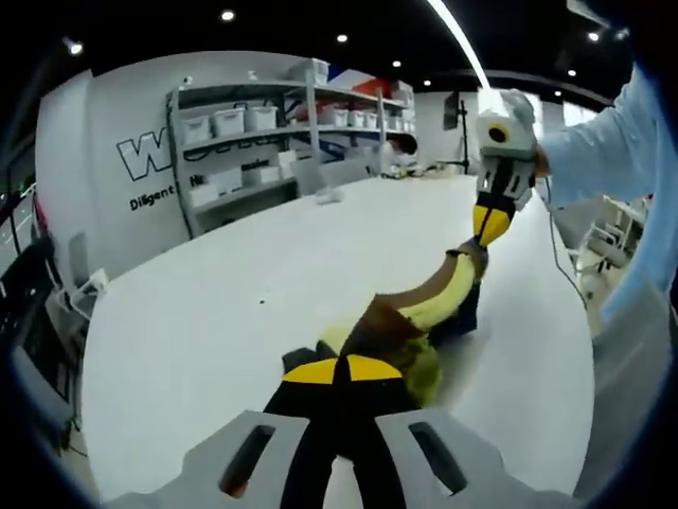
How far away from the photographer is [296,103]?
2.606 metres

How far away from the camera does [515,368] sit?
20.4 centimetres

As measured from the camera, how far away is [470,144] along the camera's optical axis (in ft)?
14.052

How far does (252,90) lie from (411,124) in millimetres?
3500

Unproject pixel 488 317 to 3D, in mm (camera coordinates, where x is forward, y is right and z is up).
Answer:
(298, 237, -103)

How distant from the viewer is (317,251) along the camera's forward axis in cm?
56.3

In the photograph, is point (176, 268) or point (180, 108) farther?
point (180, 108)

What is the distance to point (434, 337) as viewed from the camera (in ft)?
0.921

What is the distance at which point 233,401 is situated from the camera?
0.211 m

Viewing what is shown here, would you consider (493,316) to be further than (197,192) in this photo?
No

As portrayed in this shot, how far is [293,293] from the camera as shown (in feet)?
1.352

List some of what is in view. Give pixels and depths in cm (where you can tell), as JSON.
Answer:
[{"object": "white table", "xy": [212, 318], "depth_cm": 35.3}, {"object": "yellow garment", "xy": [440, 302]}]

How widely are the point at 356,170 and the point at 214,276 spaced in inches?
51.32

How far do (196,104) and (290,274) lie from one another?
244.4 centimetres

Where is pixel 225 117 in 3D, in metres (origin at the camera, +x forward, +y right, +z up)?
(1.507, -1.033, 1.197)

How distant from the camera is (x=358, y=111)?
276.7 cm

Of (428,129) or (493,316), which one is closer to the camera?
(493,316)
